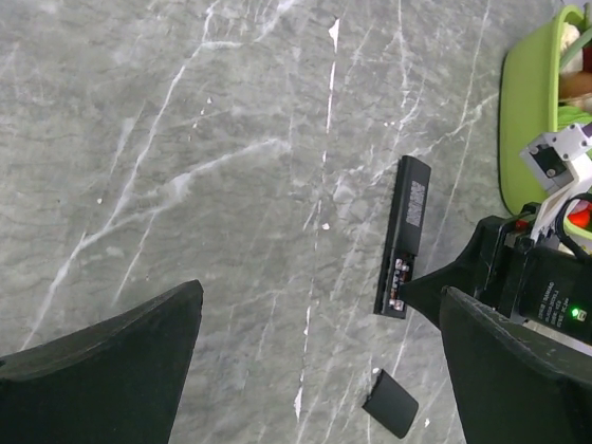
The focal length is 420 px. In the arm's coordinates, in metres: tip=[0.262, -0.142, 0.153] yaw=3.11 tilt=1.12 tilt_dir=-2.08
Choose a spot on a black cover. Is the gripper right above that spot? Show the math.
Black cover: pixel (391, 405)
Where the gripper would land: (167, 280)
Error right in the picture: about 0.208 m
Error up in the picture: about -0.118 m
Picture right, in the arm's axes = (cos(yaw), sin(yaw)) = (cos(3.11), sin(3.11)) = (-1.000, 0.032)
Picture up, in the arm's axes = (-sin(yaw), cos(yaw)) = (-0.032, -1.000)
Move = error right * picture right + error up * picture up = 0.208 * (-1.000, 0.032) + (-0.118) * (-0.032, -1.000) = (-0.204, 0.125) m
New position = tip + move = (0.262, -0.142) + (-0.204, 0.125) = (0.058, -0.017) m
Length of the move = sqrt((-0.204)^2 + 0.125^2) = 0.239 m
Lined up (within 0.02 m)? 0.239 >= 0.02, so no
